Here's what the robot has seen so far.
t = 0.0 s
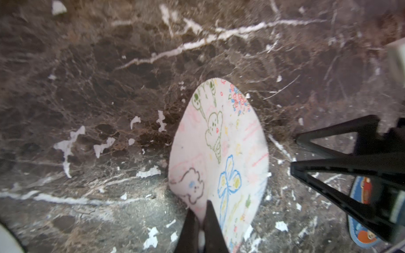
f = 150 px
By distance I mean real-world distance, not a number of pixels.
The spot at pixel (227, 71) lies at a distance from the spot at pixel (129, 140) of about 12.4 cm.
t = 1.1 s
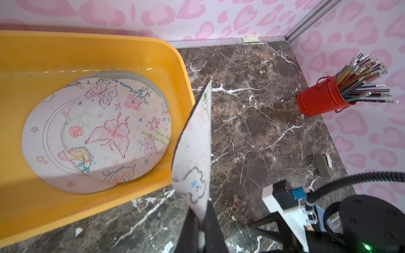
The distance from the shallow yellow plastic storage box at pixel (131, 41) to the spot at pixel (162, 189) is 26.5 cm.
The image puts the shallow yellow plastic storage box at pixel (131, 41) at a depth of 26.3 cm.
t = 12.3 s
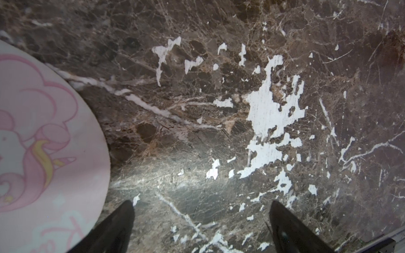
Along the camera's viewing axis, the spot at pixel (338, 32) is 20.1 cm out.
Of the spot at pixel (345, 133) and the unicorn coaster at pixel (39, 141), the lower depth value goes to the unicorn coaster at pixel (39, 141).
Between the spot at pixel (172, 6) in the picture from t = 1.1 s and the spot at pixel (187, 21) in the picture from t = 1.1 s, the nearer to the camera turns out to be the spot at pixel (172, 6) in the picture from t = 1.1 s.
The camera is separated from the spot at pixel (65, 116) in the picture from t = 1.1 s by 24.2 cm.
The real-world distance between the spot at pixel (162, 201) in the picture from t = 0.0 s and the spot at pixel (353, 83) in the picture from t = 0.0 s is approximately 32.9 cm.
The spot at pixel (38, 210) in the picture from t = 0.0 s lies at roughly 12.5 cm from the camera.
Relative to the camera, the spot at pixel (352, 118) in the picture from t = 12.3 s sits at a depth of 24.4 cm.
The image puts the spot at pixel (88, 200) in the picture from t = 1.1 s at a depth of 22.3 cm.
